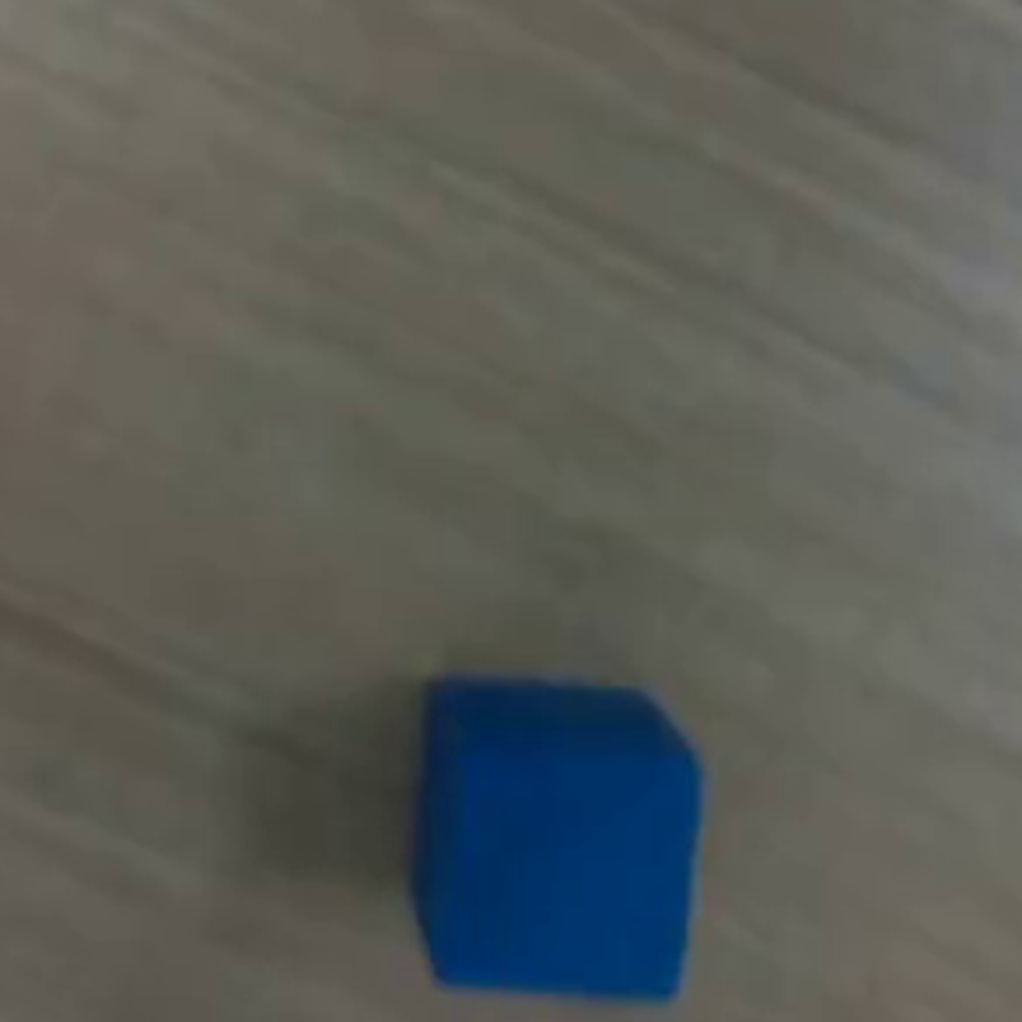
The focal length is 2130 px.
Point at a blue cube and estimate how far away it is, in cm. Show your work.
Position in the image: (561, 810)
Edges: (417, 829), (693, 849)
Size in the image = sqrt((693 - 417)^2 + (849 - 829)^2) = 277 px
Real size: about 2.9 cm
Distance from the camera = focal length * real size / size in the image = 2130 * 2.9 / 277 = 22.3 cm
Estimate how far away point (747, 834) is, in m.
0.242
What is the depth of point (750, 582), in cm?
23.9
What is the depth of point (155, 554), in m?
0.235
